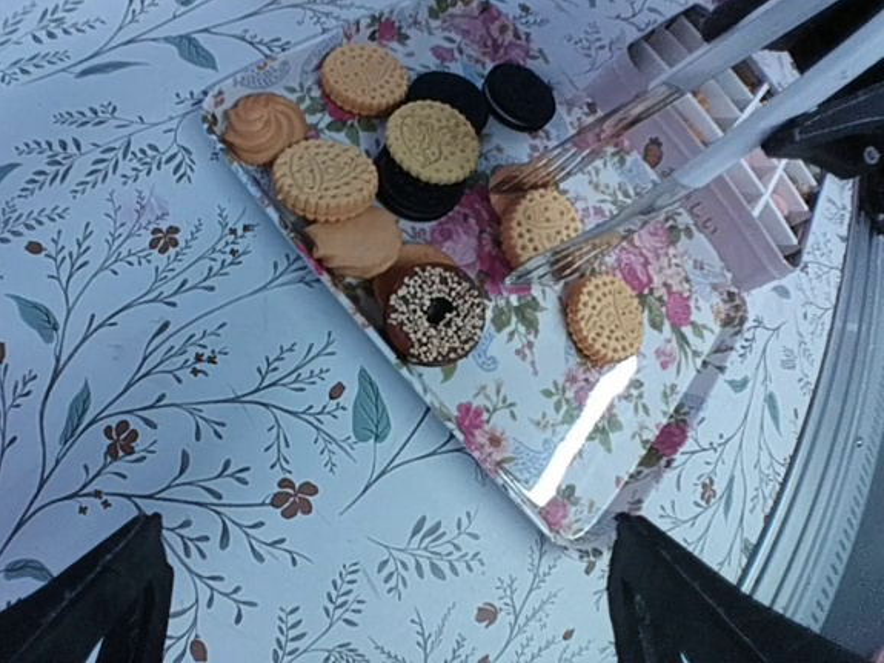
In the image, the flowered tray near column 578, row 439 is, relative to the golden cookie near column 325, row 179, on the right.
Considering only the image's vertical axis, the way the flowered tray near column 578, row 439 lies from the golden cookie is down.
